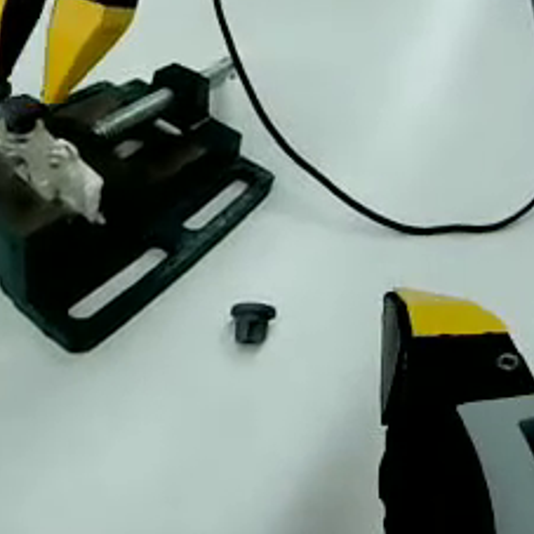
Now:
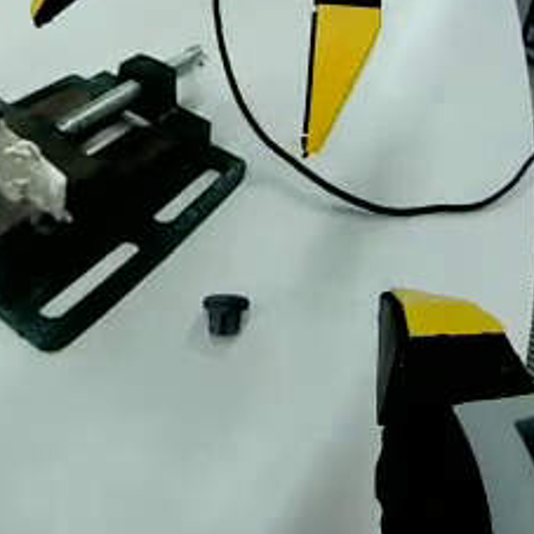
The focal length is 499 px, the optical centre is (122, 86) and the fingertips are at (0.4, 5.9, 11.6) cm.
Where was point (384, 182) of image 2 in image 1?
[405, 200]
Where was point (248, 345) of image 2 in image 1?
[273, 355]
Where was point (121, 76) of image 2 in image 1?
[154, 84]
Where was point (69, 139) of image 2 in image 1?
[104, 143]
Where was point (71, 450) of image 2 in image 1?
[94, 451]
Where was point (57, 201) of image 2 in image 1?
[91, 202]
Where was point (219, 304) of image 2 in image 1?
[247, 313]
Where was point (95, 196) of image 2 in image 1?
[125, 200]
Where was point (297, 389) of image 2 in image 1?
[319, 399]
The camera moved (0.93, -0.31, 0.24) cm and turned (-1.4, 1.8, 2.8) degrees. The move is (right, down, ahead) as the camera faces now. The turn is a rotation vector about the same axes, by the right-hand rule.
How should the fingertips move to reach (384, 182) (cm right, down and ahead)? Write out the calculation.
Match in image 1: (405, 200)
Lens distortion: too large to triangulate
Depth: about 26.8 cm
Right of the camera: about 15.9 cm
Down from the camera: about 5.8 cm
Offset = (right, down, depth) - fingertips = (15.9, 5.8, 26.8) - (0.4, 5.9, 11.6) = (15.5, -0.1, 15.2) cm
Is that point where the fingertips would close? no
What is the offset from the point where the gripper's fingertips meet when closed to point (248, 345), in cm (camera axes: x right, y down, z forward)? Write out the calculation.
Match in image 1: (273, 355)
Lens distortion: too large to triangulate
Depth: about 17.7 cm
Right of the camera: about 5.1 cm
Down from the camera: about 10.5 cm
Offset = (right, down, depth) - fingertips = (5.1, 10.5, 17.7) - (0.4, 5.9, 11.6) = (4.7, 4.6, 6.1) cm
Is that point where the fingertips would close? no
